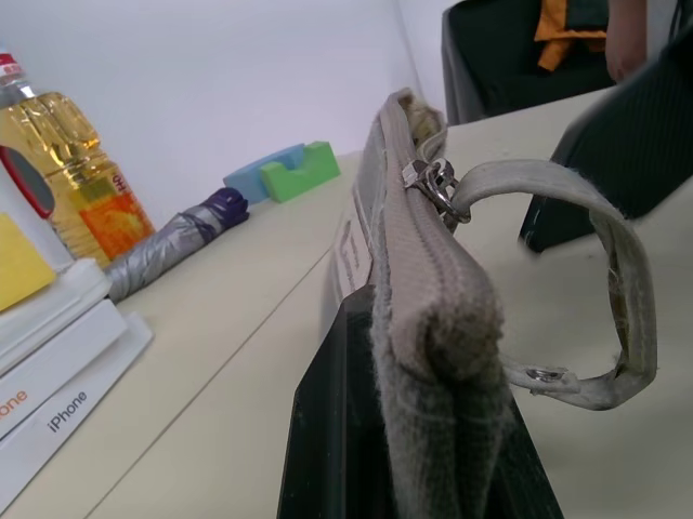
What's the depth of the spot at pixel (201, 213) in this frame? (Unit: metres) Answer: Its depth is about 0.524 metres.
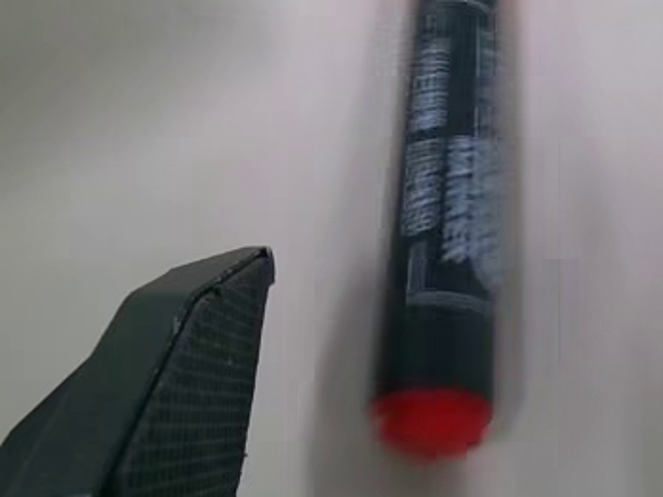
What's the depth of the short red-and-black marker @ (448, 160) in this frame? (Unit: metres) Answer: Its depth is about 0.129 metres.
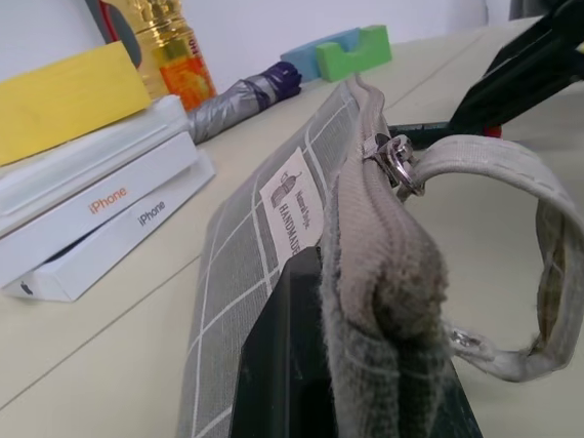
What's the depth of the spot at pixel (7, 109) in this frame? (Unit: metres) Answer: Its depth is about 0.290 metres.
